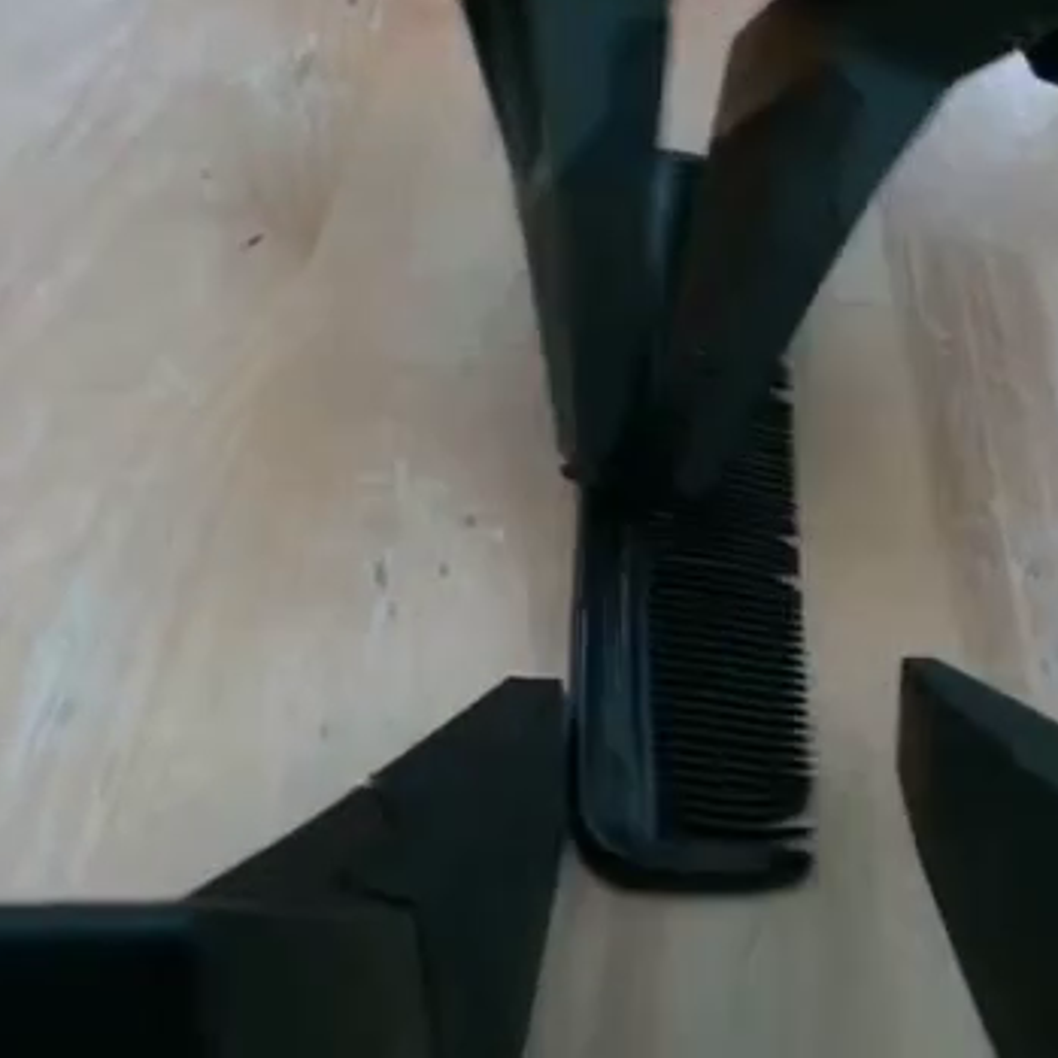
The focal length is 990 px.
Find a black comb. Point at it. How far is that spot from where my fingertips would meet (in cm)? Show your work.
Where the fingertips would meet: at (723, 697), depth: about 11.0 cm
Black comb: at (689, 756), depth: about 10.3 cm
Ahead = object depth - fingertip depth = 10.3 - 11.0 = -0.7 cm
Right of the fingertips: about -0.4 cm
Down from the fingertips: about 0.5 cm
Straight-line distance = sqrt(ahead^2 + right^2 + down^2) = sqrt((-0.7)^2 + (-0.4)^2 + 0.5^2) = 0.9 cm
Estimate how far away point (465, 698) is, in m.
0.105
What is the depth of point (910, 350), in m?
0.141
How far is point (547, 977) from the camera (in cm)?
8.8
